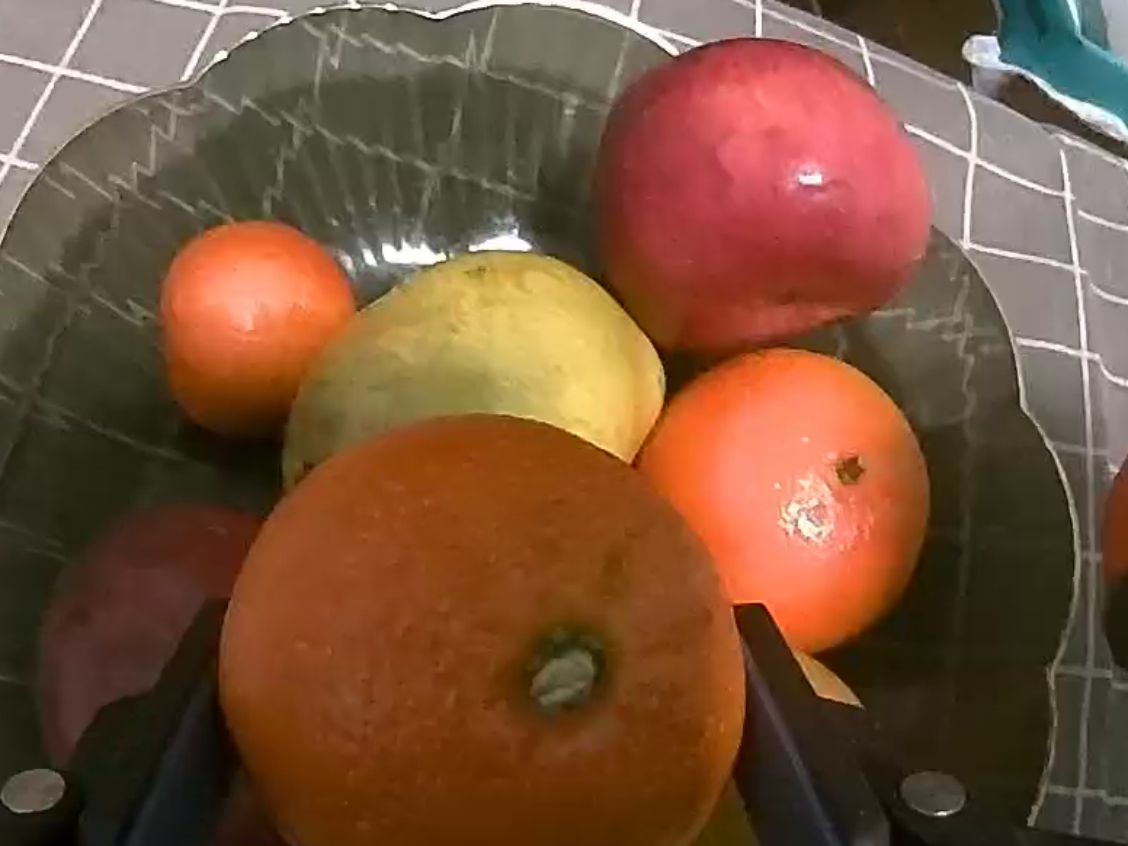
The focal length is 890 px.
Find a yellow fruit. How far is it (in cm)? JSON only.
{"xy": [490, 330], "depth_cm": 15.2}
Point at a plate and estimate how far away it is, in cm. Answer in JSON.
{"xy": [410, 140], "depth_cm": 23.3}
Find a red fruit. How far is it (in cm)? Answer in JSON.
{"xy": [758, 186], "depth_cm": 15.5}
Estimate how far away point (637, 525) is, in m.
0.091
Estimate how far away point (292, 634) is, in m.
0.084
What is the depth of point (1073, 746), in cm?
17.3
